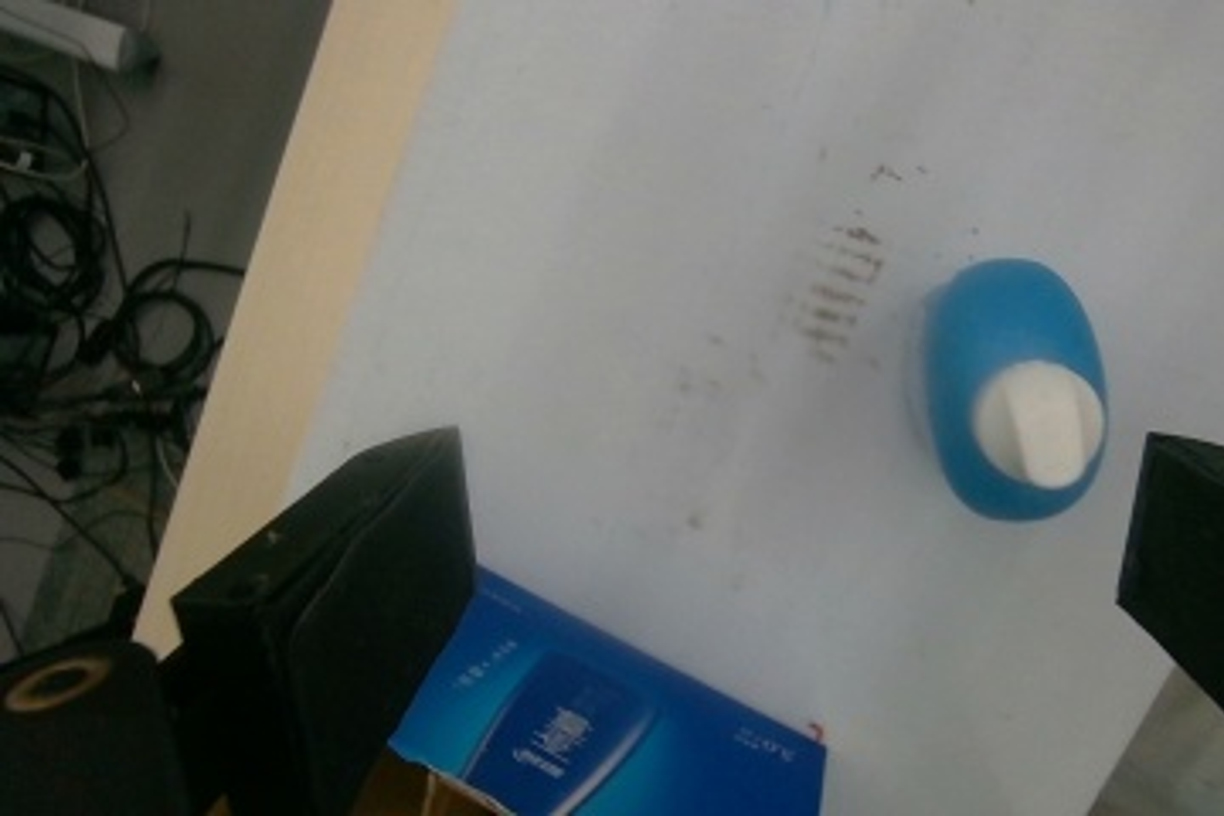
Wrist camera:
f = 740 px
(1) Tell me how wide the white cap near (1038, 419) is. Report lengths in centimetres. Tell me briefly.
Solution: Width-wise, the white cap near (1038, 419) comes in at 3.3 cm.
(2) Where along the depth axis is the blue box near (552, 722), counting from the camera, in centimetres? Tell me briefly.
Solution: The camera sees the blue box near (552, 722) at a depth of 33.2 cm.
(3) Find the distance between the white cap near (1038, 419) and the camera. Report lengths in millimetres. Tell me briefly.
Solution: In this image, the depth of the white cap near (1038, 419) is roughly 193 mm.
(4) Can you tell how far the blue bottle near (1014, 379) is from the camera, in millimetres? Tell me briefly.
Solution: The range from the camera to the blue bottle near (1014, 379) is 202 mm.
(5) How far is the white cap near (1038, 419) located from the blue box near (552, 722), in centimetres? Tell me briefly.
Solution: The white cap near (1038, 419) and the blue box near (552, 722) are 25.3 cm apart.
